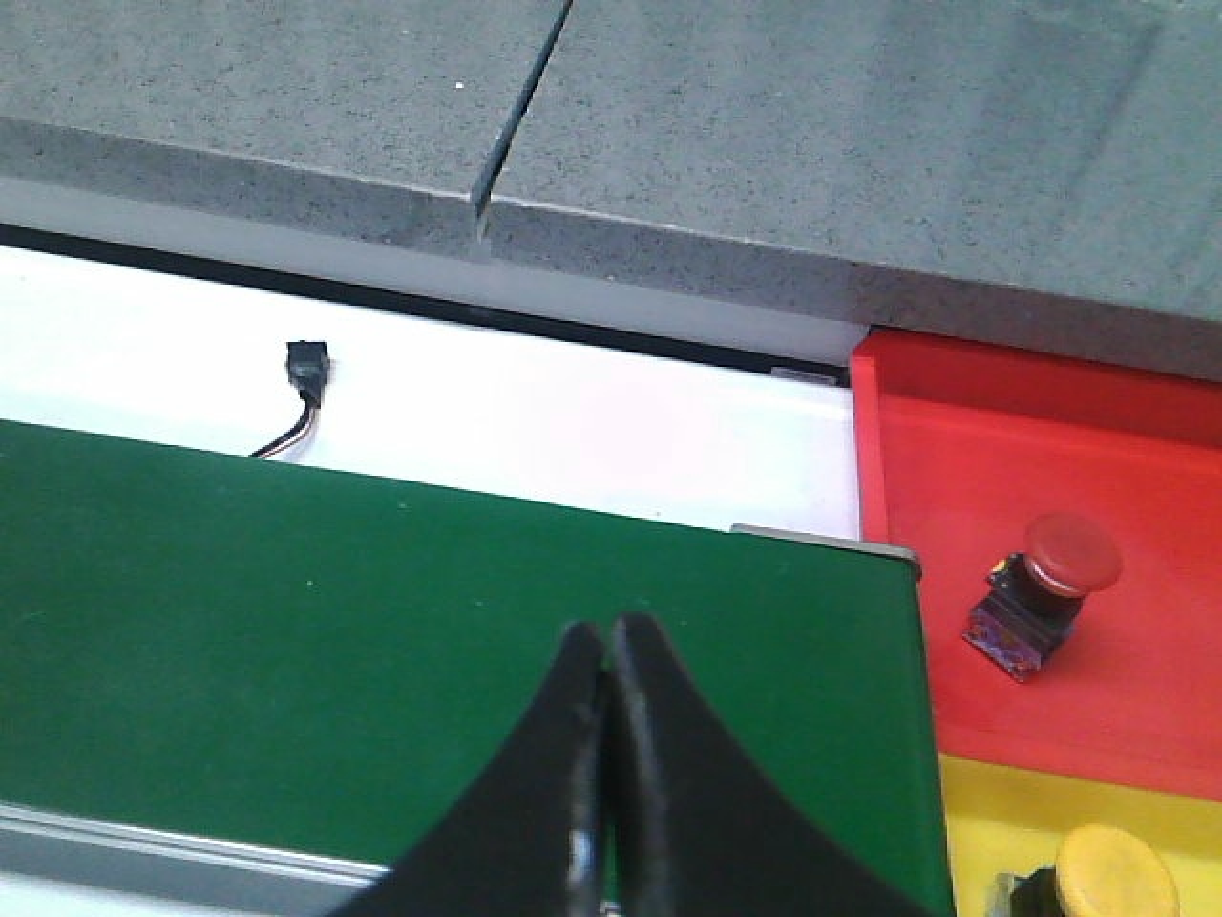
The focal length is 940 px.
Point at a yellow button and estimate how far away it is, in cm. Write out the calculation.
Pixel: (1110, 874)
Edges: (1056, 871), (1167, 871)
Size in the image = 1167 - 1056 = 111 px
True size ≈ 3.6 cm
Distance from the camera = focal length · true size / size in the image = 940 · 3.6 / 111 = 30.5 cm
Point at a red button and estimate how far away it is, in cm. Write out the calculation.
Pixel: (1075, 562)
Edges: (1026, 555), (1119, 555)
Size in the image = 1119 - 1026 = 93 px
True size ≈ 3.7 cm
Distance from the camera = focal length · true size / size in the image = 940 · 3.7 / 93 = 37.4 cm
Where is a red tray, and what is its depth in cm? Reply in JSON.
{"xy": [982, 438], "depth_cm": 53.3}
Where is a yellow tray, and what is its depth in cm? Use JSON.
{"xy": [1007, 812], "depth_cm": 38.1}
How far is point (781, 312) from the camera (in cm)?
52.3
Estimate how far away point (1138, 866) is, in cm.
30.2
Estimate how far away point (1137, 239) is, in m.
0.51
